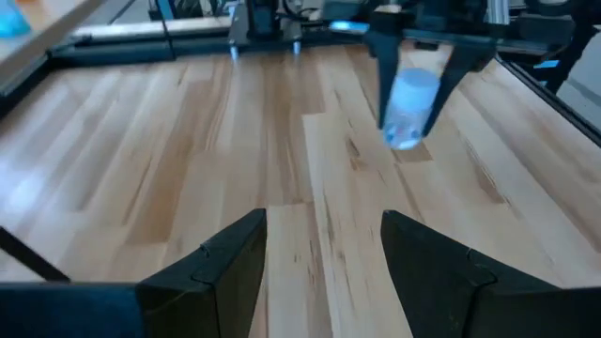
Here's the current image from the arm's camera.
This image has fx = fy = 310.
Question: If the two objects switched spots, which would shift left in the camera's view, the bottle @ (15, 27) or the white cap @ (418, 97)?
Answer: The white cap

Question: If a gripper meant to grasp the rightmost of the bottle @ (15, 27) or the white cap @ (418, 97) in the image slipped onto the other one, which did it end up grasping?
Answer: The bottle

